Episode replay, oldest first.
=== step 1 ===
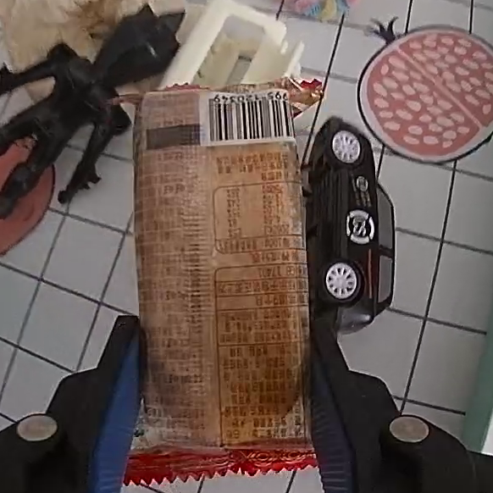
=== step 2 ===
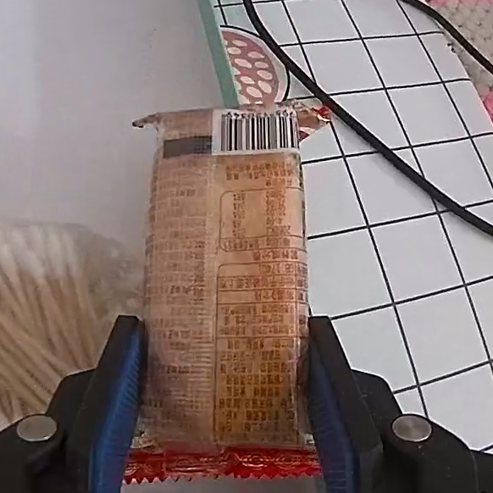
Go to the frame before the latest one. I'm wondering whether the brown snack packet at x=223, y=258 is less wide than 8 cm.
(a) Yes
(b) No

(a) Yes

